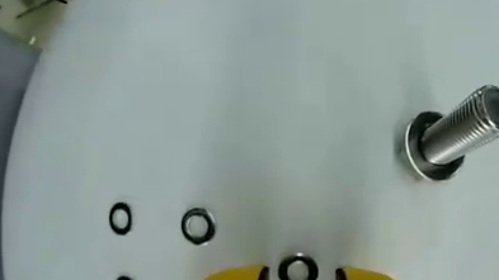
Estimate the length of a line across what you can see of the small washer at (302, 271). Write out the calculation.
Real span ≈ 1.9 cm
Edges: (278, 271), (318, 271)
Span in pixels = 318 - 278 = 40 px
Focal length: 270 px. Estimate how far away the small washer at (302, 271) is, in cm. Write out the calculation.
Distance = focal length × real span / span in pixels = 270 × 1.9 / 40 = 12.8 cm
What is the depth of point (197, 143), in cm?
14.0
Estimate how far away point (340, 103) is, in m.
0.145
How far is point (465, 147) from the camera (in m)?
0.092
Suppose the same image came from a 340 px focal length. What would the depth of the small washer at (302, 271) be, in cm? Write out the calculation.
Distance = focal length × real span / span in pixels = 340 × 1.9 / 40 = 16.1 cm
